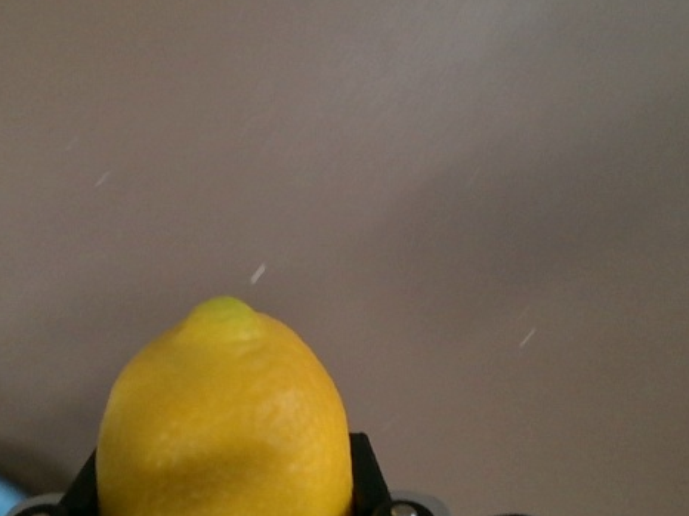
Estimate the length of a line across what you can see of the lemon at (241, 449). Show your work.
True size ~ 5.4 cm
Edge pixels: (98, 449), (349, 449)
Size in the image = 349 - 98 = 251 px
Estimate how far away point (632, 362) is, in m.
0.33
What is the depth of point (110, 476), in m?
0.12
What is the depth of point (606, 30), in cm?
31.3
